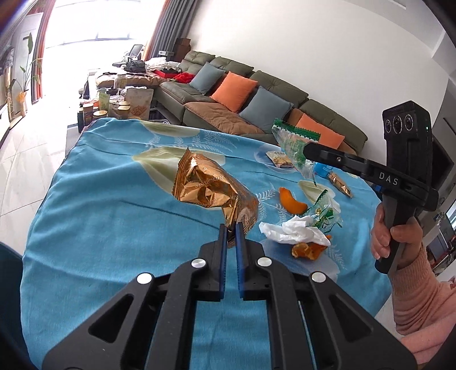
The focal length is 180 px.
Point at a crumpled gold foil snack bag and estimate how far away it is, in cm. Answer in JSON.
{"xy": [209, 186], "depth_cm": 13.3}
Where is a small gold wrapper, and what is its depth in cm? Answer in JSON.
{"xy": [340, 185], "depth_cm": 43.9}
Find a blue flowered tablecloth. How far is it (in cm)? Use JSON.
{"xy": [99, 216], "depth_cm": 15.4}
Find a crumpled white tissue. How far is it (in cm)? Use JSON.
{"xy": [293, 232], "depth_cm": 21.1}
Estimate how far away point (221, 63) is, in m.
2.013
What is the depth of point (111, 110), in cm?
76.6
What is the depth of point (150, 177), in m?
0.216
